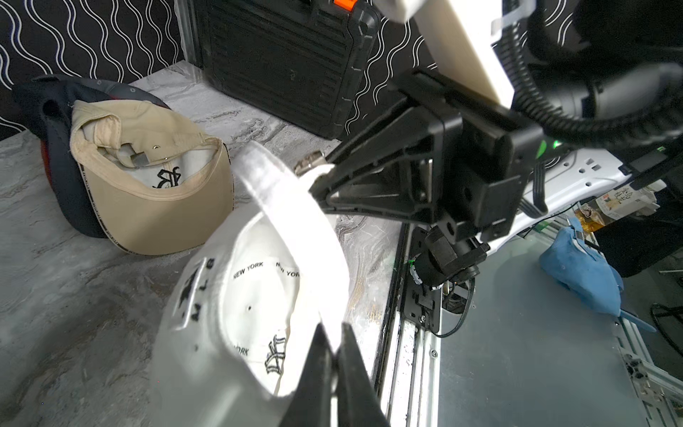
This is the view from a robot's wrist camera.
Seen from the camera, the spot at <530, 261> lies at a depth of 23.4 inches.
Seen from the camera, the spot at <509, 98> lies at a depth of 5.0 inches.
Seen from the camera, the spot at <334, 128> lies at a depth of 23.7 inches.
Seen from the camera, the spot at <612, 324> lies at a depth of 21.7 inches.
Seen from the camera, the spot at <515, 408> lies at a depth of 15.3 inches.
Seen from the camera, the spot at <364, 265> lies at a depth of 18.0 inches.
